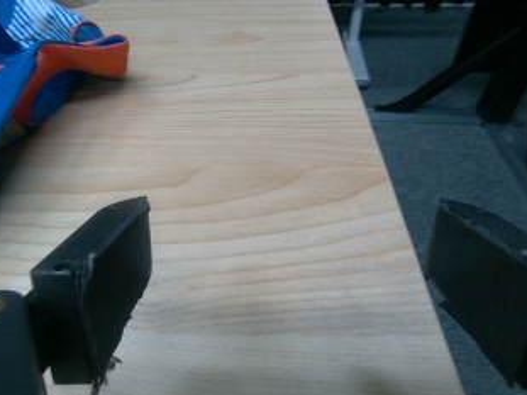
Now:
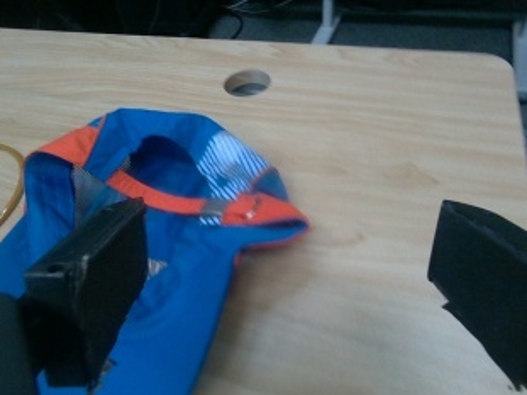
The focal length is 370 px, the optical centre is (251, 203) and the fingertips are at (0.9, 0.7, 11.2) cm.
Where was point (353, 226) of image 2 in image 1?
[185, 71]
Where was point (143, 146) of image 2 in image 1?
out of view
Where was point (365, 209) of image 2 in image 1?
[197, 60]
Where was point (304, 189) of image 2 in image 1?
[136, 56]
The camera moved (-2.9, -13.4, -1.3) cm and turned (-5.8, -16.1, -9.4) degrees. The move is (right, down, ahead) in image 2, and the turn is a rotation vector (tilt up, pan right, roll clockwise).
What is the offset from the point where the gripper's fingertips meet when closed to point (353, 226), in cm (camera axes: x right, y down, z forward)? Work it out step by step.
Match in image 1: (185, 71)
Lens distortion: small
Corrected for the turn = (185, 71) rotated by (5.8, 16.1, 9.4) degrees = (315, 27)
Disparity in y = 27 − 226 = -199 px
Pixels from centre = 27 − 203 = -176 px
Depth = (focal length × move down − pixels from centre × move ahead) / disparity = (370 × (-13.4) − (-176) × (-1.3)) / (-199) = (-4958 − 228.8) / (-199) = -5186.8 / (-199) = 26.1 cm
Right of the camera = (x − centre x) × depth / focal length = (353 − 251) × 26.1 / 370 = 7.2 cm
Down from the camera = (y − centre y) × depth / focal length = (226 − 203) × 26.1 / 370 = 1.6 cm
From the fingertips = (right, down, depth) − fingertips = (7.2, 1.6, 26.1) − (0.9, 0.7, 11.2) = (6.3, 0.9, 14.9) cm
Between the fingers? no
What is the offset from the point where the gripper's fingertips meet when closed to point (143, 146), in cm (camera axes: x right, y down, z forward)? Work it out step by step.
Match in image 1: out of view, so can't triangulate
Estimated depth ≈ 28.7 cm
Right of the camera = (x − centre x) × depth / focal length = (143 − 251) × 28.7 / 370 = -8.4 cm
Down from the camera = (y − centre y) × depth / focal length = (146 − 203) × 28.7 / 370 = -4.4 cm
From the fingertips = (right, down, depth) − fingertips = (-8.4, -4.4, 28.7) − (0.9, 0.7, 11.2) = (-9.3, -5.1, 17.5) cm
Between the fingers? no
